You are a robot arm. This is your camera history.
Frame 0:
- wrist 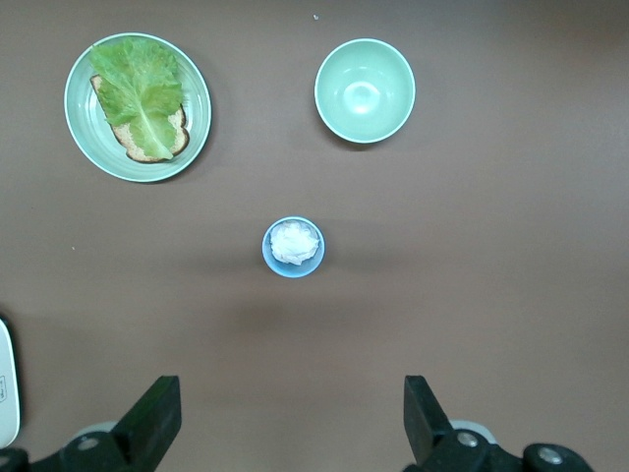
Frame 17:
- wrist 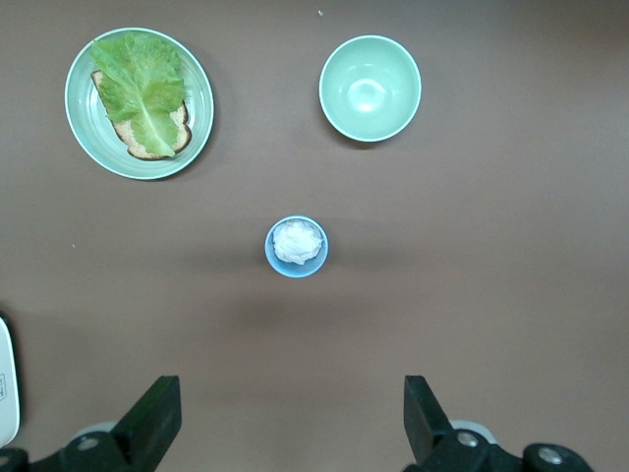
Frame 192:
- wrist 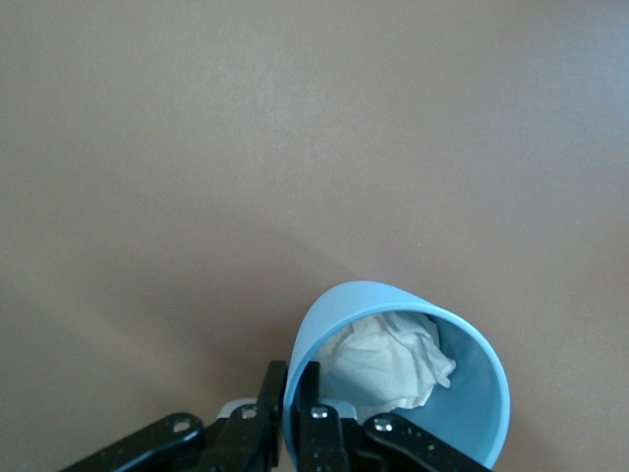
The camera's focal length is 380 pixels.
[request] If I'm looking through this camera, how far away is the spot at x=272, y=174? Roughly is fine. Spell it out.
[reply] Twenty-two centimetres.
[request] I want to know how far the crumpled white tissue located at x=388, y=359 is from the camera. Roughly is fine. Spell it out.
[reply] Seventeen centimetres.
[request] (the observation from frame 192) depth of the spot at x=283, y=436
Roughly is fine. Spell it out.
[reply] Thirteen centimetres.
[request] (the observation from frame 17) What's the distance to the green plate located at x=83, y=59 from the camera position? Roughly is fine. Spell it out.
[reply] Fifty-one centimetres.
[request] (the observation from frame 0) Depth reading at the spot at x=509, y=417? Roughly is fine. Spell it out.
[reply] Sixty-five centimetres.
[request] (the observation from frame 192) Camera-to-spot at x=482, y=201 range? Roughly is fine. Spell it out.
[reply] Twenty-three centimetres.
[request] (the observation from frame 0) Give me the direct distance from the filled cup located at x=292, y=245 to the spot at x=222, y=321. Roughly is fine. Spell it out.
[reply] Nineteen centimetres.
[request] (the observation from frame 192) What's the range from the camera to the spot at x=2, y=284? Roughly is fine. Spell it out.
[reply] Twenty-one centimetres.
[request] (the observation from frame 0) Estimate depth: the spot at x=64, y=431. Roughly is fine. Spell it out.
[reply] Sixty-two centimetres.
